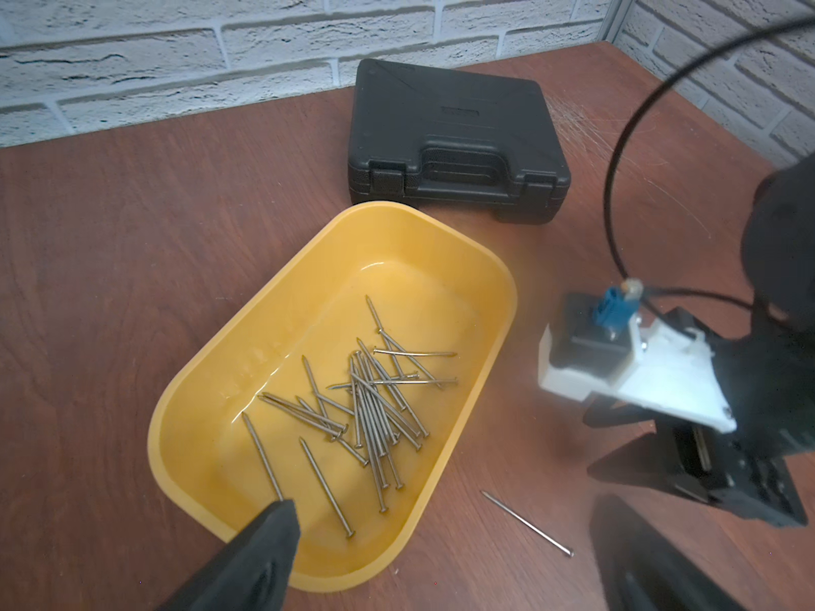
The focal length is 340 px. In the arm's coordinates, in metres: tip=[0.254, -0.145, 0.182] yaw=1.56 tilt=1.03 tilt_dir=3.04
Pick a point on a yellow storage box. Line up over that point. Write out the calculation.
Yellow storage box: at (389, 253)
Spot straight below the gripper: (418, 526)
Error right in the image ≈ -0.032 m
Error up in the image ≈ 0.221 m
Image right, in the arm's axes = (cos(yaw), sin(yaw)) = (cos(1.56), sin(1.56)) = (0.011, 1.000)
Image up, in the arm's axes = (-sin(yaw), cos(yaw)) = (-1.000, 0.011)
Move = error right × image right + error up × image up = -0.032 × (0.011, 1.000) + 0.221 × (-1.000, 0.011) = (-0.221, -0.030) m
Goal = tip + move = (0.254, -0.145) + (-0.221, -0.030) = (0.033, -0.175) m
Length of the move = √((-0.221)² + (-0.030)²) = 0.223 m
Lined up already (within 0.02 m)? 0.223 ≥ 0.02, so no
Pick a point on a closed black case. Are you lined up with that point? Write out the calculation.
Closed black case: at (453, 138)
Spot straight below the gripper: (418, 526)
Error right in the image ≈ 0.024 m
Error up in the image ≈ 0.327 m
Image right, in the arm's axes = (cos(yaw), sin(yaw)) = (cos(1.56), sin(1.56)) = (0.011, 1.000)
Image up, in the arm's axes = (-sin(yaw), cos(yaw)) = (-1.000, 0.011)
Move = error right × image right + error up × image up = 0.024 × (0.011, 1.000) + 0.327 × (-1.000, 0.011) = (-0.327, 0.028) m
Goal = tip + move = (0.254, -0.145) + (-0.327, 0.028) = (-0.073, -0.117) m
Length of the move = √((-0.327)² + 0.028²) = 0.328 m
Lined up (within 0.02 m)? 0.328 ≥ 0.02, so no
